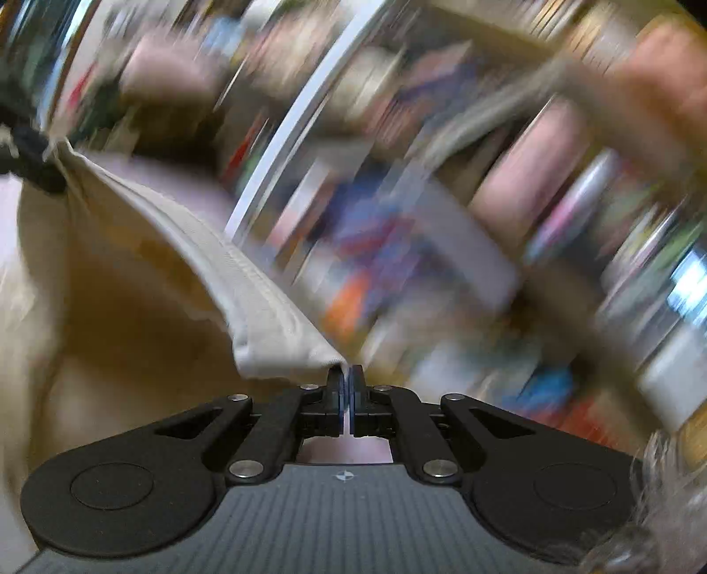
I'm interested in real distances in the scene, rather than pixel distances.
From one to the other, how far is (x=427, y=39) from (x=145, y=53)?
0.665 meters

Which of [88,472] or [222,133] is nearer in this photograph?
[88,472]

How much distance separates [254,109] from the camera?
0.769 meters

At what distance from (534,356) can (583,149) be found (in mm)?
315

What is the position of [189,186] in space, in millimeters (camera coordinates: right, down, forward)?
(-357, -254, 687)

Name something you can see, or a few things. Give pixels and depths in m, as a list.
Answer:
- garment [247, 287]: 0.137 m

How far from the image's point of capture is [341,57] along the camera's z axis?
0.471 meters

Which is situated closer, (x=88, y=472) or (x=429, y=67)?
(x=88, y=472)

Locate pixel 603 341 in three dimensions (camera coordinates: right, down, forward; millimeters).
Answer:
(311, 55, 300)

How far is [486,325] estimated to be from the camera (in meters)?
0.460

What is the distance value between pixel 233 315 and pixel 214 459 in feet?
0.250

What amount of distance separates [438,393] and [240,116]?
32.51 inches

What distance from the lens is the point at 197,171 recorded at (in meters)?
0.703

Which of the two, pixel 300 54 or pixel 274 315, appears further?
pixel 300 54

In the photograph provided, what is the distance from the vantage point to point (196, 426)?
0.237 ft

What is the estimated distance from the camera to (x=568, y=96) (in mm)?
310

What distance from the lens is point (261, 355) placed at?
0.128 meters

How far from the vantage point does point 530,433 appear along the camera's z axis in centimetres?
6.5
